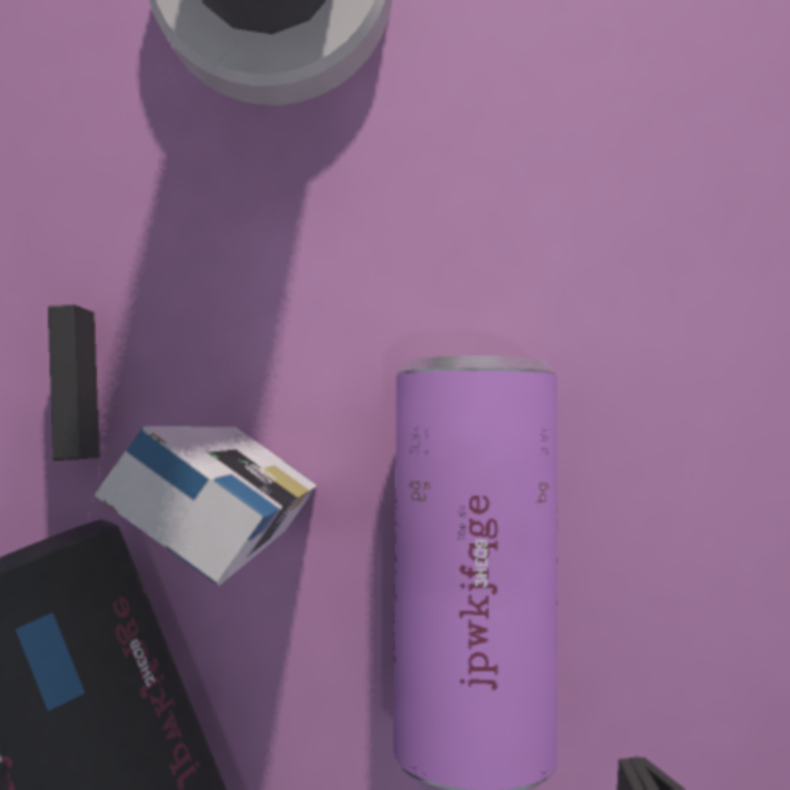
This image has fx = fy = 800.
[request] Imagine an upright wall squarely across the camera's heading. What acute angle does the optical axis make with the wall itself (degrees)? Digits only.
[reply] 3
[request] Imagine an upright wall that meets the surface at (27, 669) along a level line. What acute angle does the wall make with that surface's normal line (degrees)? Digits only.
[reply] 13
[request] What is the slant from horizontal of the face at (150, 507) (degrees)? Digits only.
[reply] 0
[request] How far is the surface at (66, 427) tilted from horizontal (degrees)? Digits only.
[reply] 1
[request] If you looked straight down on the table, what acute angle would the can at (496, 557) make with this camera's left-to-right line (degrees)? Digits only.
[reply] 90
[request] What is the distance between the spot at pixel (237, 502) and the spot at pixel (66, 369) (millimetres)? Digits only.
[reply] 123
